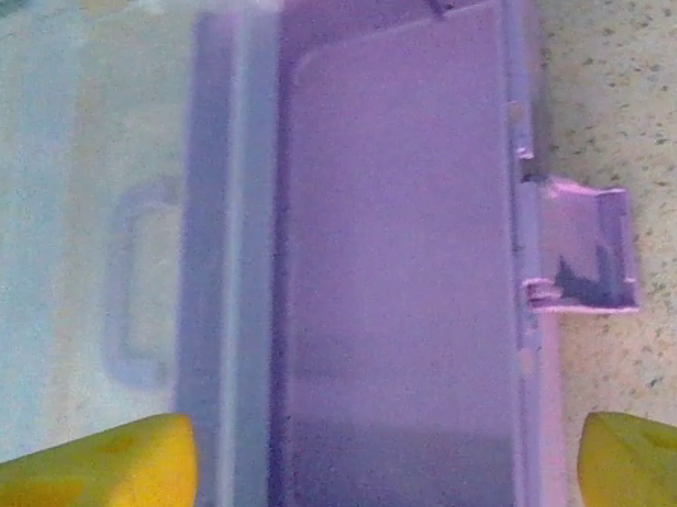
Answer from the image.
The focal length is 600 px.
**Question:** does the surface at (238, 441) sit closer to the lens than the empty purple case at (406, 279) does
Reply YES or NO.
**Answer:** YES

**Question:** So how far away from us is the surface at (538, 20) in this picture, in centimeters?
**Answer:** Close to 25.7 cm.

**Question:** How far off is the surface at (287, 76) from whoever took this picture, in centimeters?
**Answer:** I'd estimate 33.3 cm.

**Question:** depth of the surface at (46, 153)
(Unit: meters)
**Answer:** It's about 0.268 m away.

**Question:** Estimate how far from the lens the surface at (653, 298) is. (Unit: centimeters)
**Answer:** I'd say 22.4 cm.

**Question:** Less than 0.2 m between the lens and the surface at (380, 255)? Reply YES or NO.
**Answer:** NO

